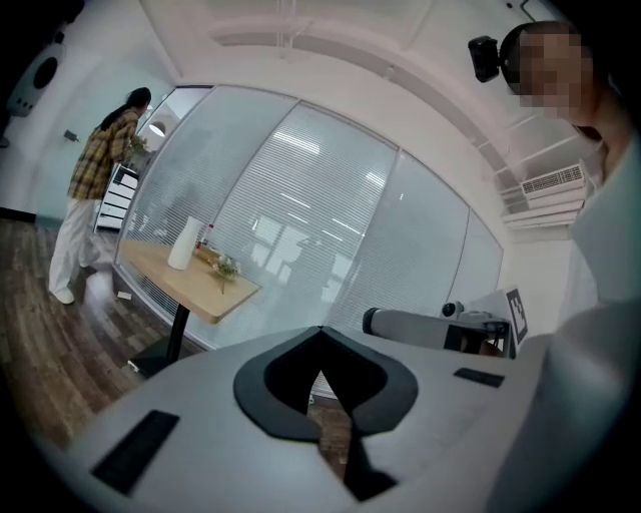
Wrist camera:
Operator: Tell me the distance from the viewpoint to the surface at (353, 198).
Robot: 1134 millimetres
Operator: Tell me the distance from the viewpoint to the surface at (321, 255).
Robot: 1095 millimetres
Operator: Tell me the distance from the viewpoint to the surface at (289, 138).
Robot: 1081 millimetres
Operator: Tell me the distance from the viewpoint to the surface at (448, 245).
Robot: 1239 millimetres
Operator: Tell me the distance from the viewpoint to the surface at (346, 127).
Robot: 1146 millimetres
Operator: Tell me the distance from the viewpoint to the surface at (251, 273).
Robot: 1033 millimetres
